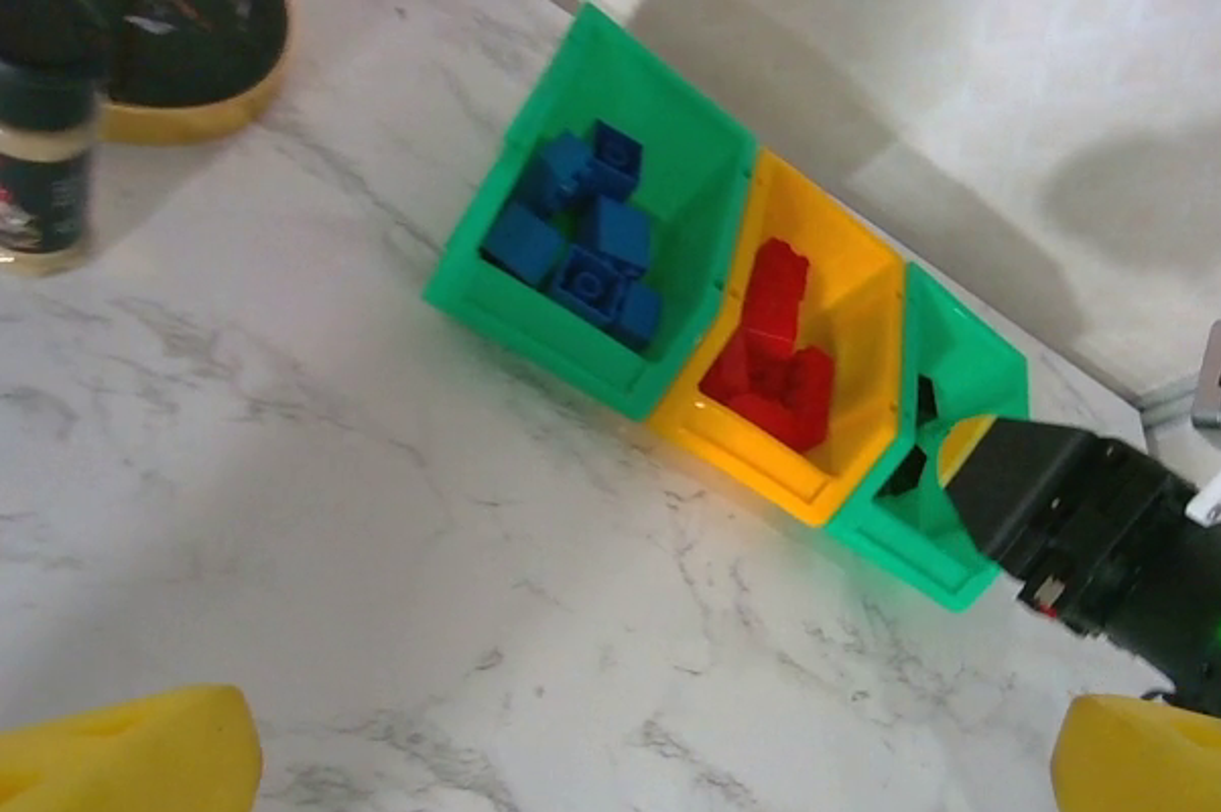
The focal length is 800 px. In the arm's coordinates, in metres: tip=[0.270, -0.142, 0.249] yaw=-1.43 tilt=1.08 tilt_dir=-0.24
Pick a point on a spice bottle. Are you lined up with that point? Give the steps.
Spice bottle: at (47, 100)
Where the gripper would land if it went straight down: (258, 807)
Gap right in the image: about -0.113 m
Gap up in the image: about 0.181 m
Image right, in the arm's axes = (cos(yaw), sin(yaw)) = (cos(-1.43), sin(-1.43)) = (0.140, -0.990)
Image up, in the arm's axes = (-sin(yaw), cos(yaw)) = (0.990, 0.140)
Move = gap right * image right + gap up * image up = -0.113 * (0.140, -0.990) + 0.181 * (0.990, 0.140) = (0.163, 0.137) m
Goal = tip + move = (0.270, -0.142) + (0.163, 0.137) = (0.433, -0.005) m
Length of the move = sqrt(0.163^2 + 0.137^2) = 0.213 m
Lined up (within 0.02 m)? 0.213 >= 0.02, so no
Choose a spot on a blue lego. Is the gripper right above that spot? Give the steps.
Blue lego: at (616, 228)
Where the gripper would land if it went straight down: (258, 807)
Gap right in the image: about 0.109 m
Gap up in the image: about 0.292 m
Image right, in the arm's axes = (cos(yaw), sin(yaw)) = (cos(-1.43), sin(-1.43)) = (0.140, -0.990)
Image up, in the arm's axes = (-sin(yaw), cos(yaw)) = (0.990, 0.140)
Move = gap right * image right + gap up * image up = 0.109 * (0.140, -0.990) + 0.292 * (0.990, 0.140) = (0.304, -0.067) m
Goal = tip + move = (0.270, -0.142) + (0.304, -0.067) = (0.574, -0.209) m
Length of the move = sqrt(0.304^2 + (-0.067)^2) = 0.311 m
Lined up (within 0.02 m)? 0.311 >= 0.02, so no
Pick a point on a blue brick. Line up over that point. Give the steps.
Blue brick: at (521, 242)
Where the gripper would land if it went straight down: (258, 807)
Gap right in the image: about 0.057 m
Gap up in the image: about 0.257 m
Image right, in the arm's axes = (cos(yaw), sin(yaw)) = (cos(-1.43), sin(-1.43)) = (0.140, -0.990)
Image up, in the arm's axes = (-sin(yaw), cos(yaw)) = (0.990, 0.140)
Move = gap right * image right + gap up * image up = 0.057 * (0.140, -0.990) + 0.257 * (0.990, 0.140) = (0.262, -0.020) m
Goal = tip + move = (0.270, -0.142) + (0.262, -0.020) = (0.532, -0.162) m
Length of the move = sqrt(0.262^2 + (-0.020)^2) = 0.263 m
Lined up before the move (within 0.02 m)? 0.263 >= 0.02, so no
